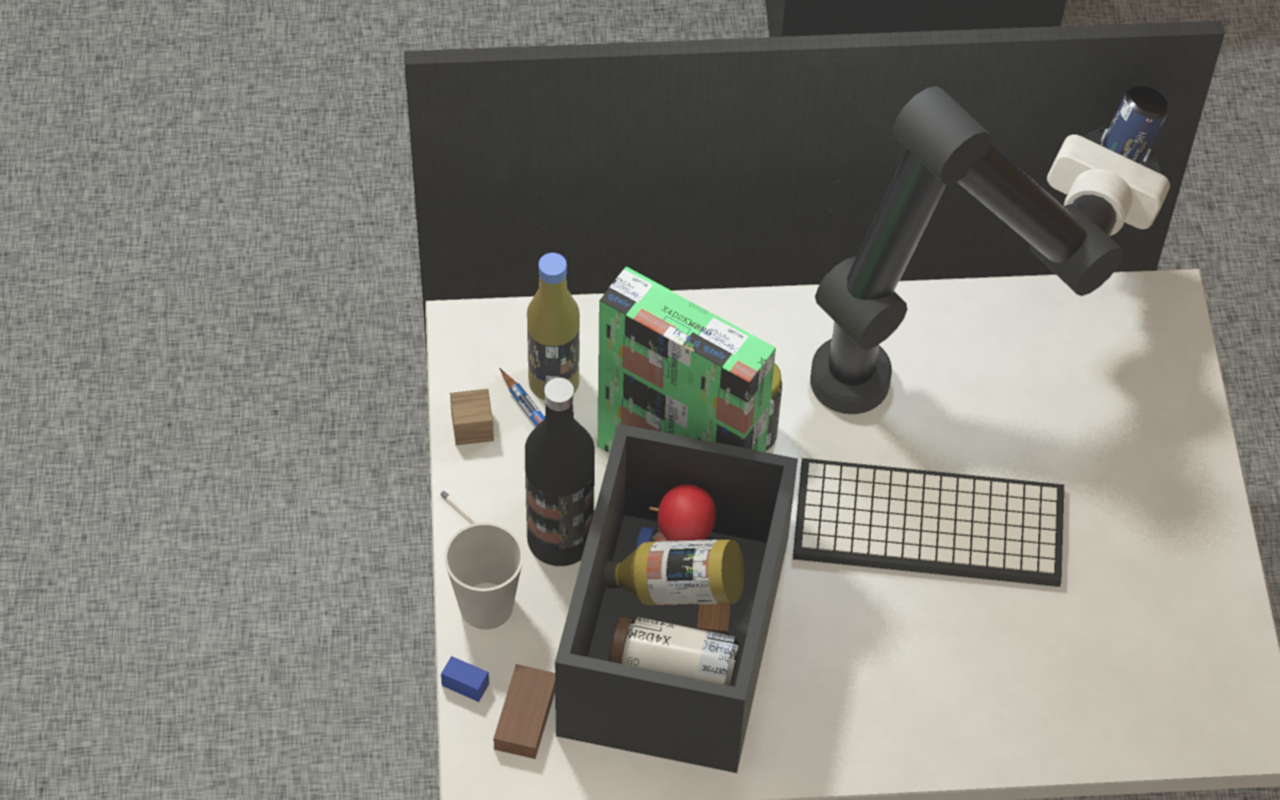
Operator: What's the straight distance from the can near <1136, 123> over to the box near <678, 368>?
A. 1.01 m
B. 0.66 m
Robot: B
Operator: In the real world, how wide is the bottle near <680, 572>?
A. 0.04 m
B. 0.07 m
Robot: B
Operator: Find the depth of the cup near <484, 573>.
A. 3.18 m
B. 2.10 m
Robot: A
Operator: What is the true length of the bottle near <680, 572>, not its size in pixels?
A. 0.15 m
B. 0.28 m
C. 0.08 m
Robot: A
